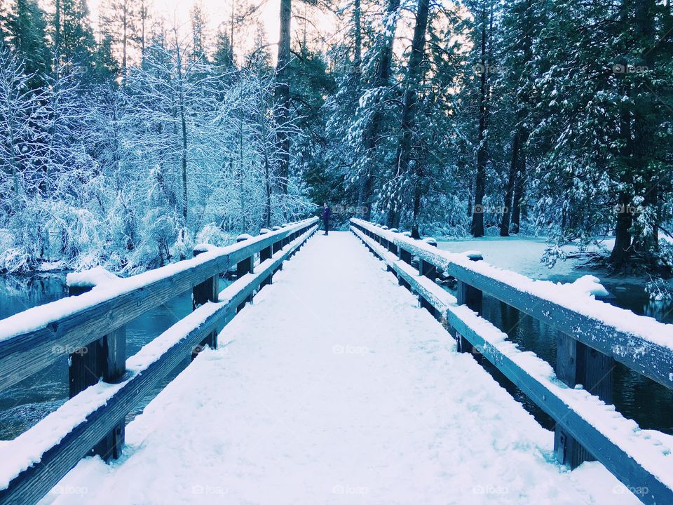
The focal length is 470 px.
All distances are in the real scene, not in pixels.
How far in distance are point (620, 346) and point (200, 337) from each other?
134 inches

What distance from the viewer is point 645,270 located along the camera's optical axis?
1501 centimetres

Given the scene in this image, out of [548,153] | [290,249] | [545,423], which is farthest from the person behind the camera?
[548,153]

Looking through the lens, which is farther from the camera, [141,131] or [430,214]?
[430,214]

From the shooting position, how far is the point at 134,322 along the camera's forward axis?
12805mm

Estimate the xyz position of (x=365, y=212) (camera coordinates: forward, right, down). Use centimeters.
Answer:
(2920, 180, -245)

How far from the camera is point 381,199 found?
80.0 ft

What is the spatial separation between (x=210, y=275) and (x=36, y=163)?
24.6m

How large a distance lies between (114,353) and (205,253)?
88.0 inches

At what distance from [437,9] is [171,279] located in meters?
21.5

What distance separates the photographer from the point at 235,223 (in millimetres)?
24375

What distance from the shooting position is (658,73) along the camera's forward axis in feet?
41.6

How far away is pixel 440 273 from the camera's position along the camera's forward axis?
1752cm

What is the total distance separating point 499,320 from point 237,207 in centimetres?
1489

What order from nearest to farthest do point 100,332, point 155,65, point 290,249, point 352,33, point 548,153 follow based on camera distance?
point 100,332 → point 290,249 → point 548,153 → point 155,65 → point 352,33

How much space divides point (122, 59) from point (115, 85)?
14.2m

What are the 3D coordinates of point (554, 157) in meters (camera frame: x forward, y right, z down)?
(15.76, 7.28, -3.17)

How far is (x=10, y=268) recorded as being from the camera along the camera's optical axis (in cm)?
1994

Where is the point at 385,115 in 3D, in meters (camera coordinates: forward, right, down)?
(25.97, 2.68, -7.53)

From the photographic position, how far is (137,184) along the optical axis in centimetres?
2081

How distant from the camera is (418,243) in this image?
7246 millimetres

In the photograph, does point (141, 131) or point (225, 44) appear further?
point (225, 44)

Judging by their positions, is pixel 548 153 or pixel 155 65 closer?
pixel 548 153
